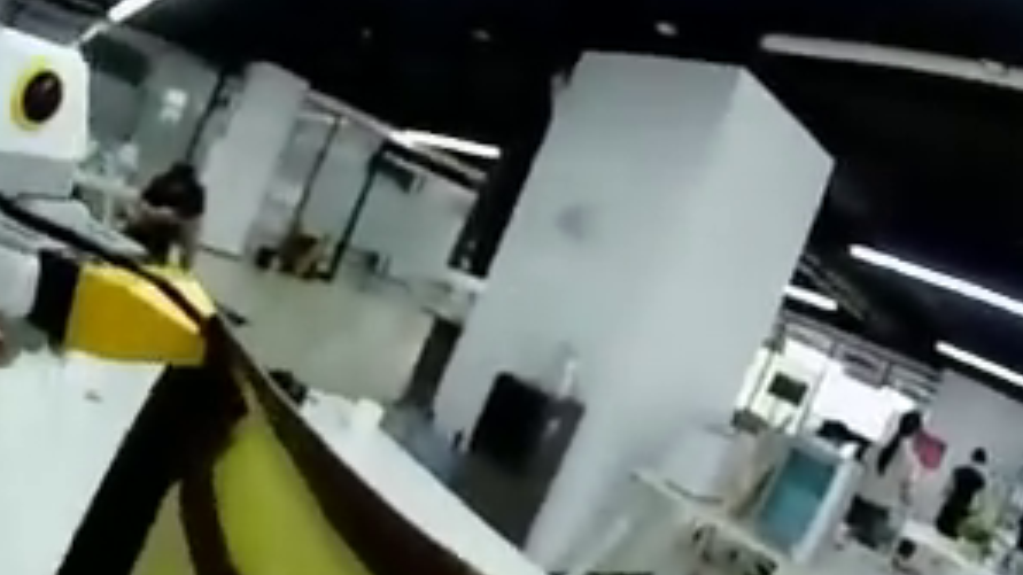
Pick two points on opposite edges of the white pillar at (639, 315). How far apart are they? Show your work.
True size ≈ 136.2 cm
Edges: (496, 257), (748, 360)
Apparent size = √((748 − 496)² + (360 − 257)²) = 272 px
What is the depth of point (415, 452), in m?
3.239
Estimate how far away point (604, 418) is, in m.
3.032
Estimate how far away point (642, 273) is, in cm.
305.7
